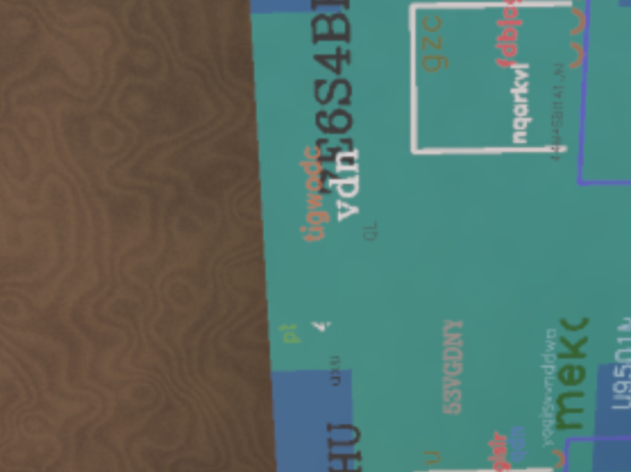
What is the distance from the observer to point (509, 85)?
25.6 cm

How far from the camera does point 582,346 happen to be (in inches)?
10.83

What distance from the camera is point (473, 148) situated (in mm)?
260

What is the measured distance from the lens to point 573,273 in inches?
10.60

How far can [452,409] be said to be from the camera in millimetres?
281

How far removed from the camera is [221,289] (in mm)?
354
